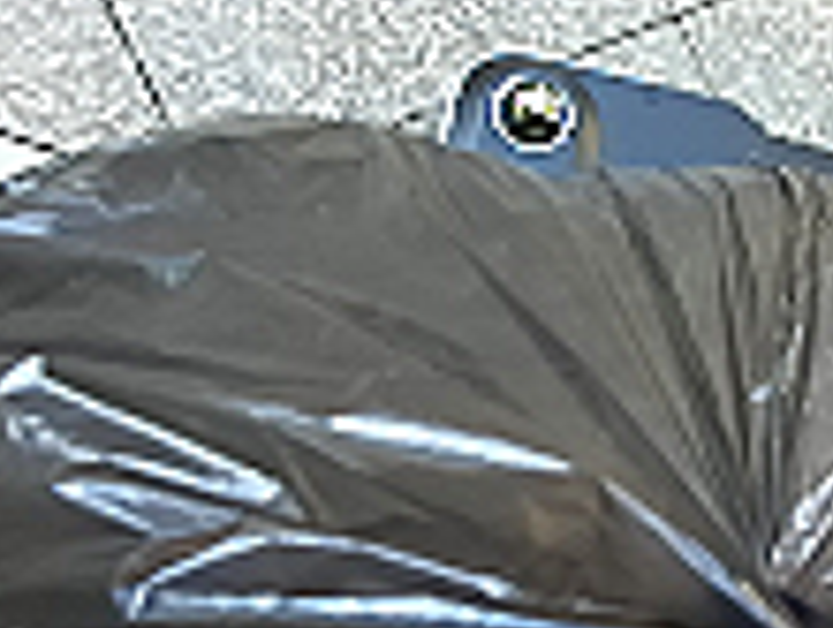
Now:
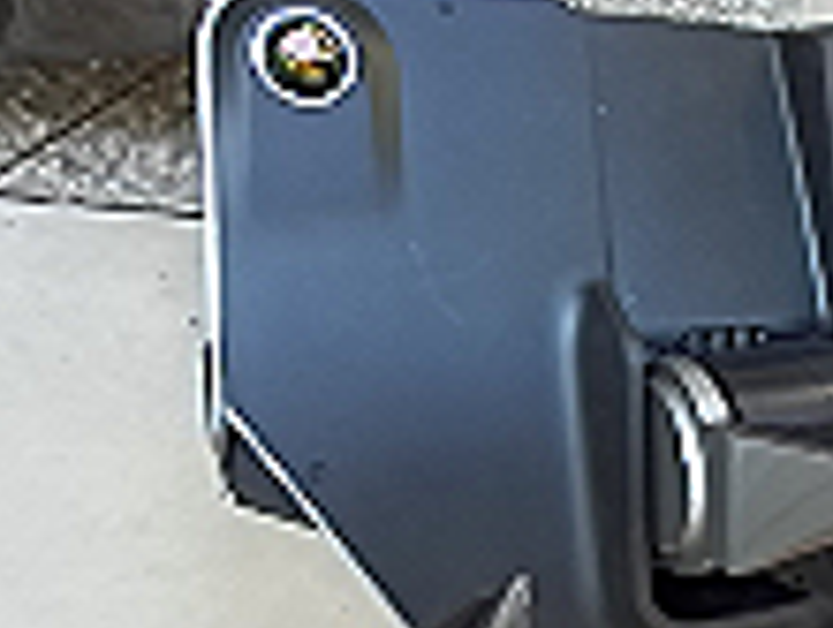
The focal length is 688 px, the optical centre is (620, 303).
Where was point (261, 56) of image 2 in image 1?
[498, 106]
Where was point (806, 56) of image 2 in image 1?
out of view
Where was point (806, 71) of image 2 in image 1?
out of view
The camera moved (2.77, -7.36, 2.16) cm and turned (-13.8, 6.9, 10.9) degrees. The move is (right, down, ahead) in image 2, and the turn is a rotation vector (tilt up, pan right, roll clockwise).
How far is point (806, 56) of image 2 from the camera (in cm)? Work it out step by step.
In image 1: out of view, so can't triangulate
Depth ≈ 54.1 cm
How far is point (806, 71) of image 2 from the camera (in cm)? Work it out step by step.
In image 1: out of view, so can't triangulate
Depth ≈ 54.2 cm
